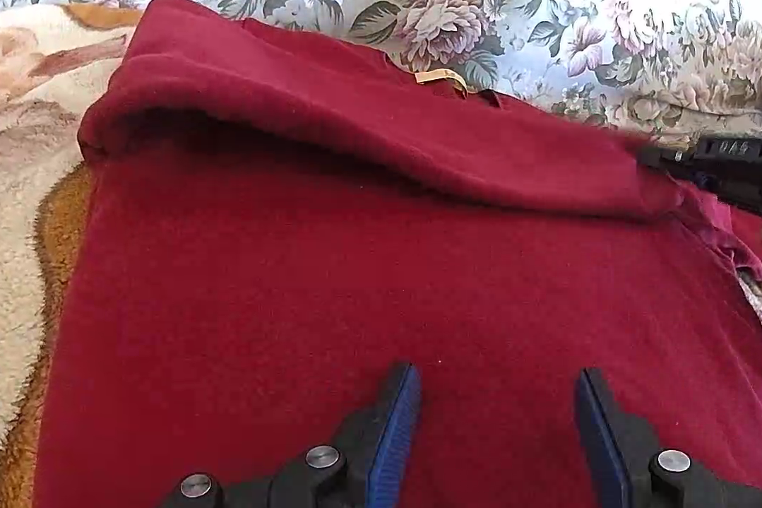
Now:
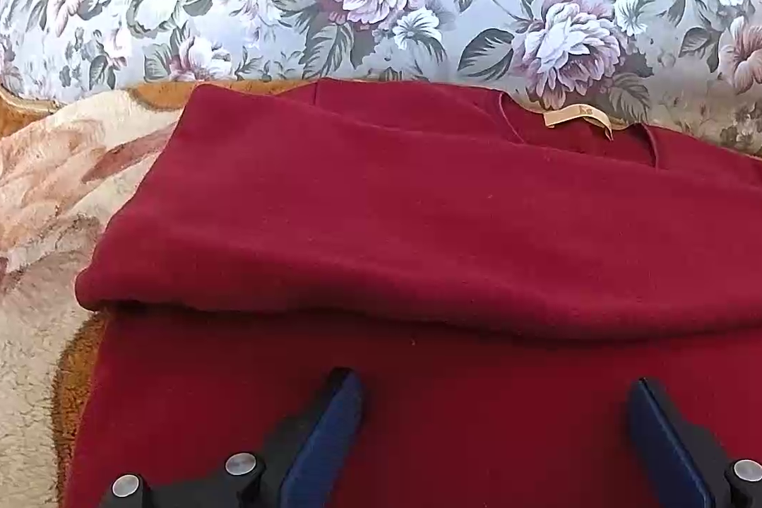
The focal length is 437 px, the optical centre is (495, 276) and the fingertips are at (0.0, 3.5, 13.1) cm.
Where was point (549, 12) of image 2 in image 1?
out of view
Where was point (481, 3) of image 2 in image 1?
out of view
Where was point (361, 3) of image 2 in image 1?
out of view
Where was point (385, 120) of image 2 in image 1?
[303, 55]
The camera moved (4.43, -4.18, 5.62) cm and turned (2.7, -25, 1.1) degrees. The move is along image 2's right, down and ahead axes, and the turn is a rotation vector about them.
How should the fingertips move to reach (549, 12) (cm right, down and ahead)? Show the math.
Same point in image 1: out of view, so can't triangulate
Depth ~ 26.5 cm
Right of the camera ~ 3.8 cm
Down from the camera ~ -18.5 cm
From the fingertips = (right, down, depth) - fingertips = (3.8, -18.5, 26.5) - (0.0, 3.5, 13.1) = (3.8, -22.0, 13.4) cm
Between the fingers? no
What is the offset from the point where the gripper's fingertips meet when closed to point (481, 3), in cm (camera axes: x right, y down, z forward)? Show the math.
Same point in image 1: out of view, so can't triangulate
Depth ~ 25.7 cm
Right of the camera ~ -0.9 cm
Down from the camera ~ -18.7 cm
From the fingertips = (right, down, depth) - fingertips = (-0.9, -18.7, 25.7) - (0.0, 3.5, 13.1) = (-0.9, -22.2, 12.6) cm
Between the fingers? no
